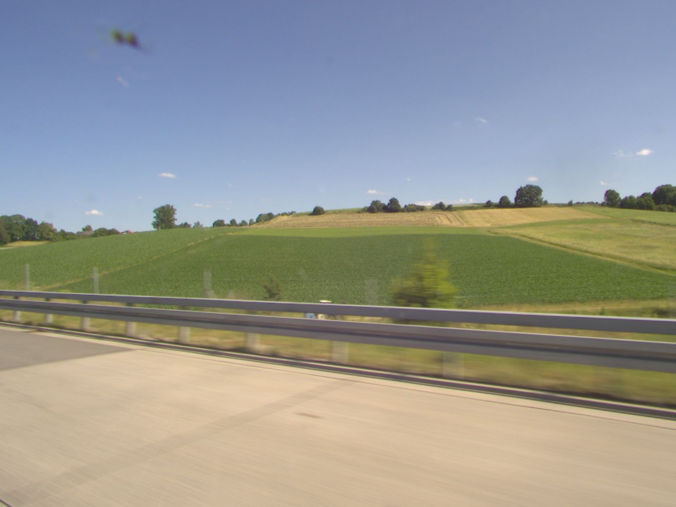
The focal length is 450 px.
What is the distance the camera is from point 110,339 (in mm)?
10666

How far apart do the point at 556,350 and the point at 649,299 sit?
72974 millimetres

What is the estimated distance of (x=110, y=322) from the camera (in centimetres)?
1333

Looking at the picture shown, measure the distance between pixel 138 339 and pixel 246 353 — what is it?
3.39m

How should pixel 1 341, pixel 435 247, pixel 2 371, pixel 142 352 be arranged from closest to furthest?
pixel 2 371 → pixel 142 352 → pixel 1 341 → pixel 435 247

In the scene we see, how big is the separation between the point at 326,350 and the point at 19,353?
18.6 feet

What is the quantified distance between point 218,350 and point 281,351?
1298 mm

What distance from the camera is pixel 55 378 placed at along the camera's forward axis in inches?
262

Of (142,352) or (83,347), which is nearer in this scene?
(142,352)

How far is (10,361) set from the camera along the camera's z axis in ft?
25.9

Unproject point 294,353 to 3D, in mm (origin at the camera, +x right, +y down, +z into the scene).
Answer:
(-750, 1715, 8116)

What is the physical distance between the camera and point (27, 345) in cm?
975

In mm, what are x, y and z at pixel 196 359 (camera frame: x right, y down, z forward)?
(-2409, 1755, 7975)

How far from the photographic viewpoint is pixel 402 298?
13.1m

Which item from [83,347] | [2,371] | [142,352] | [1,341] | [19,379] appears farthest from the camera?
[1,341]

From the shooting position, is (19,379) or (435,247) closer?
(19,379)

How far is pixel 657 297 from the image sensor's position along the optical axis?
63597 millimetres

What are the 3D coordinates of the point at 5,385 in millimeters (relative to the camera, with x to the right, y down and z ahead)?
(-4387, 1692, 6323)

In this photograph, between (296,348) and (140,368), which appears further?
(296,348)

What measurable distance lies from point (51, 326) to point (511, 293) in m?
73.1

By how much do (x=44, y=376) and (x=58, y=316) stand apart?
8869 millimetres

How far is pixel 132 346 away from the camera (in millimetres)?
9528

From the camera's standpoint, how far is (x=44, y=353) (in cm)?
874
